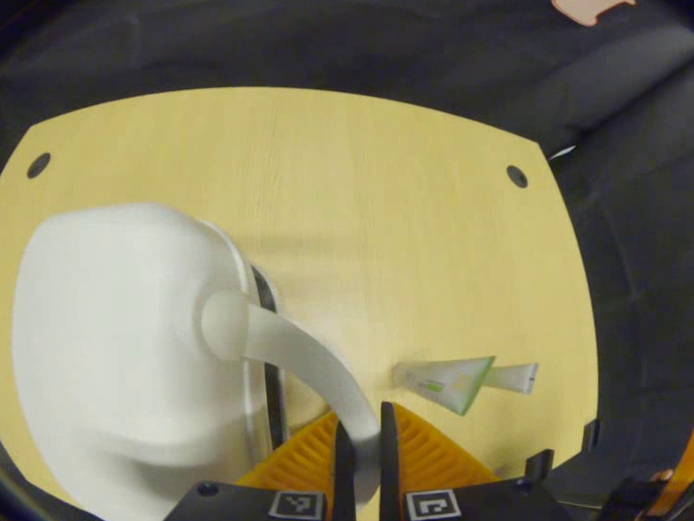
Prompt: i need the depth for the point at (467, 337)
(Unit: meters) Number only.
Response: 0.444

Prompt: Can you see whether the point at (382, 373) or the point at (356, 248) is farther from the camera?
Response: point at (356, 248)

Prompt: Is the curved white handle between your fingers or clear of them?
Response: The end of the curved white handle is between the fingers.

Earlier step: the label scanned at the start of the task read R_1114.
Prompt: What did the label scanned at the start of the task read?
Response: R_1114

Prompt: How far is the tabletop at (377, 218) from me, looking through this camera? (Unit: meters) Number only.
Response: 0.485

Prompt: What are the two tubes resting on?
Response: The wooden tabletop

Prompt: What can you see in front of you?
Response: I see a light wooden table with a big white object that has a curved handle, two tubes, and orange gripper fingers.

